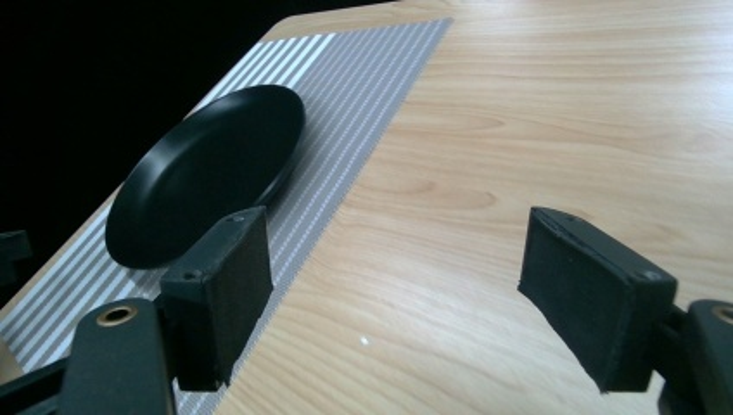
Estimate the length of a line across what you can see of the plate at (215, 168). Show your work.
True size ≈ 20.7 cm
Edge pixels: (105, 233), (304, 114)
Apparent size = sqrt((304 - 105)^2 + (233 - 114)^2) = 232 px
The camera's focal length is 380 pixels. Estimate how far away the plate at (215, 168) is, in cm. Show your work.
Distance = focal length * true size / apparent size = 380 * 20.7 / 232 = 33.9 cm
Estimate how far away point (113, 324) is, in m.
0.06
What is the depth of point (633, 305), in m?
0.06
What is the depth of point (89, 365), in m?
0.05
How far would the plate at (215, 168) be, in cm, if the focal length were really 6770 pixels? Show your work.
Distance = focal length * true size / apparent size = 6770 * 20.7 / 232 = 604.0 cm
